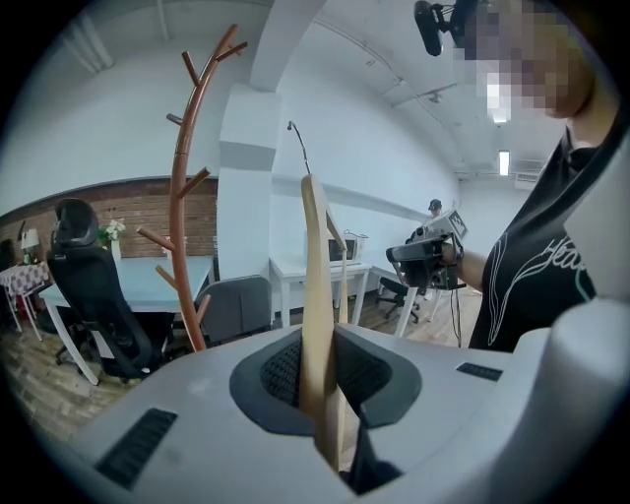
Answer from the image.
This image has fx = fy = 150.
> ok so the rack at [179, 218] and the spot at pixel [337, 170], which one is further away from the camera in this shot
The spot at pixel [337, 170] is farther.
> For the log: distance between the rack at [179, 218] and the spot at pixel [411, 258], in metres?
About 0.461 m apart.
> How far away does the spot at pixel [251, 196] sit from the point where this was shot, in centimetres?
That's 107.6 cm.
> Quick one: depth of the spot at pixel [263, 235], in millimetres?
It's 1182 mm away.
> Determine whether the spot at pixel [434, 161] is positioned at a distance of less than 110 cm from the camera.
No.
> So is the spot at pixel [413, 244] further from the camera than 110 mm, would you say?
Yes.
